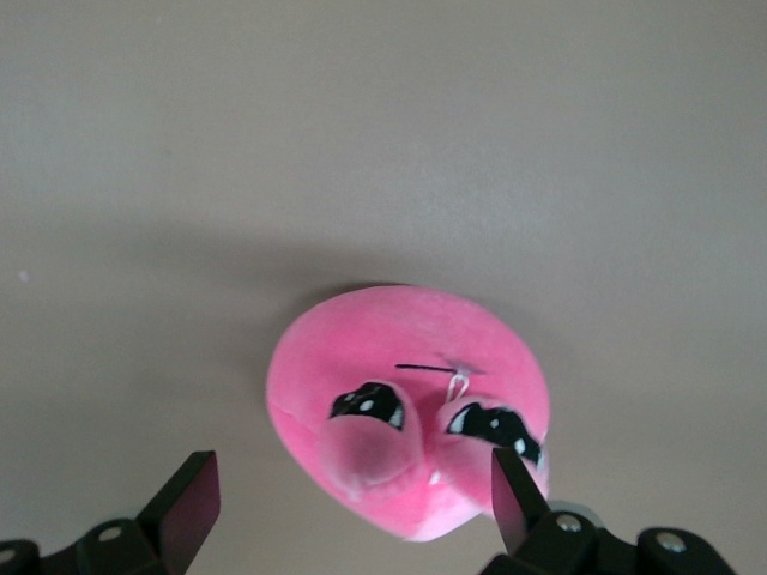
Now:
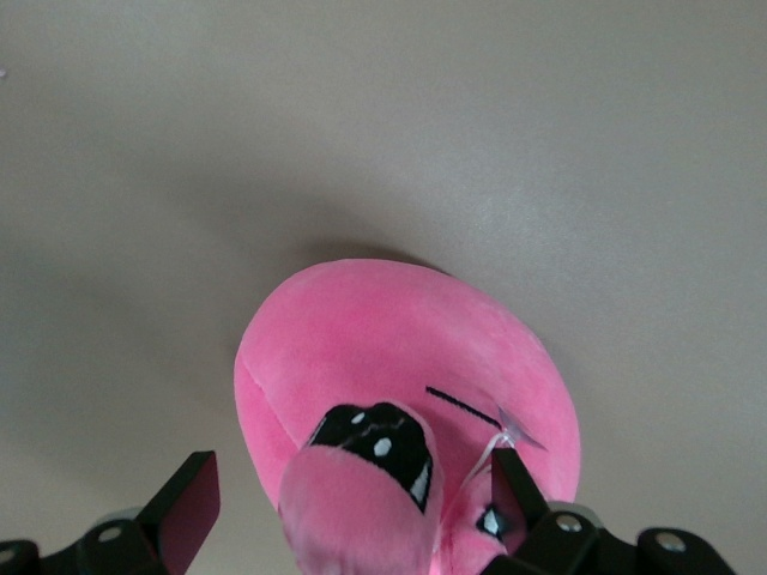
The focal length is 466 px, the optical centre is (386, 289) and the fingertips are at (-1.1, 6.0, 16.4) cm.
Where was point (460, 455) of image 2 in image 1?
[431, 399]
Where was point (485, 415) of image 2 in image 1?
[442, 367]
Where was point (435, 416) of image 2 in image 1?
[407, 381]
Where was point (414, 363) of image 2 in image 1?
[381, 353]
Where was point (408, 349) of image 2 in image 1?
[374, 346]
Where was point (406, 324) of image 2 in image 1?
[368, 330]
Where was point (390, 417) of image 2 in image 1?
[368, 389]
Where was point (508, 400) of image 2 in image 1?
[456, 352]
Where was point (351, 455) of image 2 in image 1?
[347, 416]
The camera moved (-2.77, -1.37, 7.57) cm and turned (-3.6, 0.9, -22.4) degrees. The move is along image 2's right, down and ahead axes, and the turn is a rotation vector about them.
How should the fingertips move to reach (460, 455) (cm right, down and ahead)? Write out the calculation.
Same point in image 1: (431, 399)
Lens distortion: small
With the camera's turn undone = (431, 399) rotated by (3.6, -0.9, 22.4) degrees = (384, 376)
Parallax in y = 376 - 455 = -79 px
Pixels from centre = 376 - 289 = 87 px
Depth = (focal length * move down - pixels from centre * move ahead) / parallax = (466 * (-1.37) - 87 * 7.57) / (-79) = (-638.42 - 658.59) / (-79) = -1297.01 / (-79) = 16.4 cm
Right of the camera = (x - centre x) * depth / focal length = (460 - 386) * 16.4 / 466 = 2.6 cm
Down from the camera = (y - centre y) * depth / focal length = (455 - 289) * 16.4 / 466 = 5.8 cm
Offset = (right, down, depth) - fingertips = (2.6, 5.8, 16.4) - (-1.1, 6.0, 16.4) = (3.7, -0.2, 0.0) cm
Between the fingers? maybe
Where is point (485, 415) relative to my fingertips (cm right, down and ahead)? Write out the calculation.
Same point in image 1: (442, 367)
Lens distortion: small
With the camera's turn undone = (442, 367) rotated by (3.6, -0.9, 22.4) degrees = (406, 352)
Parallax in x = 406 - 485 = -79 px
Pixels from centre = 406 - 386 = 20 px
Depth = (focal length * move right - pixels from centre * move ahead) / parallax = (466 * (-2.77) - 20 * 7.57) / (-79) = (-1290.82 - 151.4) / (-79) = -1442.22 / (-79) = 18.3 cm
Right of the camera = (x - centre x) * depth / focal length = (485 - 386) * 18.3 / 466 = 3.9 cm
Down from the camera = (y - centre y) * depth / focal length = (415 - 289) * 18.3 / 466 = 4.9 cm
Offset = (right, down, depth) - fingertips = (3.9, 4.9, 18.3) - (-1.1, 6.0, 16.4) = (5.0, -1.1, 1.9) cm
Between the fingers? no
